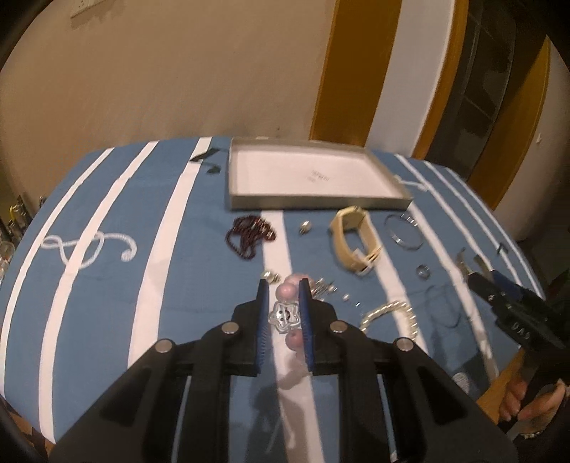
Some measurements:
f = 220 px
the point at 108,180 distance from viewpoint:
30.2 centimeters
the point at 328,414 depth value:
13.1 centimeters
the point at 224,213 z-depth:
27.9 centimeters
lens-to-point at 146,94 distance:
36.9 centimeters
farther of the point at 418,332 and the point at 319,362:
the point at 418,332
